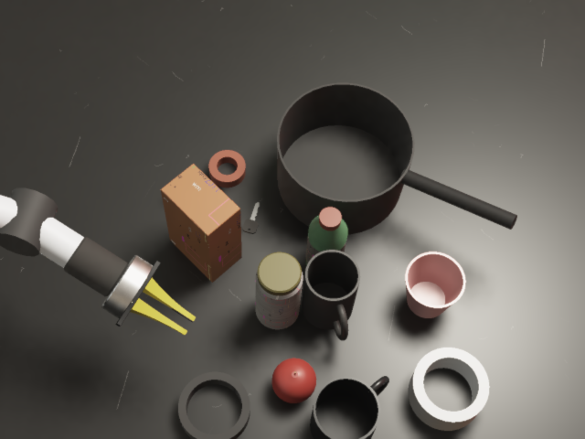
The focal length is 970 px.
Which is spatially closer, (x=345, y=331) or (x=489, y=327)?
(x=345, y=331)

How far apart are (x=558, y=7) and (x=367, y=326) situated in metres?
0.680

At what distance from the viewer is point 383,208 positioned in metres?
1.431

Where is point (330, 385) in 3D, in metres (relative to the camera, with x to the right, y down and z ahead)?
(0.050, 0.221, 1.294)

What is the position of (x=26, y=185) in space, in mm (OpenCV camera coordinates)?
(-406, -52, 1487)

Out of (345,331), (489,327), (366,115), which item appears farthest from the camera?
(366,115)

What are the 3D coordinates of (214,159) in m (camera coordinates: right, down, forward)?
(-0.120, -0.092, 1.496)

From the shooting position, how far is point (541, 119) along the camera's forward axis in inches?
61.88

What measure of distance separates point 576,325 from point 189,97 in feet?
2.275

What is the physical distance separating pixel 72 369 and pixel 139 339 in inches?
3.95

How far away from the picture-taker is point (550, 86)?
160.1 cm

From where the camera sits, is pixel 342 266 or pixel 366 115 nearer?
pixel 342 266

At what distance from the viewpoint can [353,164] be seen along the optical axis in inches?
59.78

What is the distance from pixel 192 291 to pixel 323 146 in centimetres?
31.3

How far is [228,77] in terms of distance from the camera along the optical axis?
1.587 meters

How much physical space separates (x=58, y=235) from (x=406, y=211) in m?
0.547

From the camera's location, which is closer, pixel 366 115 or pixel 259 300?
pixel 259 300

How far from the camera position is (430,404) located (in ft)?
4.293

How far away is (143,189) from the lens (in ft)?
4.890

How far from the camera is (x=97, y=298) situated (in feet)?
4.626

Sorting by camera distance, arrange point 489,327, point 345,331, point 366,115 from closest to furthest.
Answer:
point 345,331 < point 489,327 < point 366,115

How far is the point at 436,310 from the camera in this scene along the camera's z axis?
135.9cm

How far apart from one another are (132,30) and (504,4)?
2.085 ft
